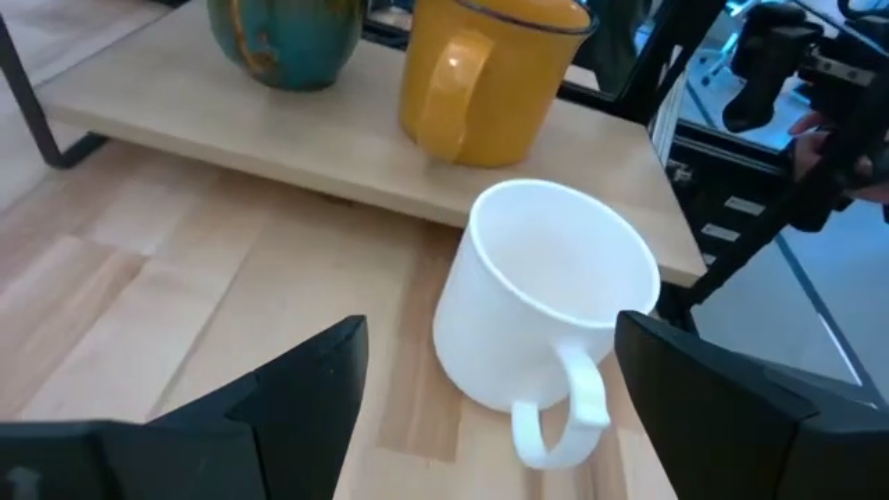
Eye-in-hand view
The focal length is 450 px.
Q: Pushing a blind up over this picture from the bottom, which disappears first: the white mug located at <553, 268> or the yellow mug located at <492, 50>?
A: The white mug
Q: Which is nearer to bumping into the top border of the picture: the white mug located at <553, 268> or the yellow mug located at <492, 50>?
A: The yellow mug
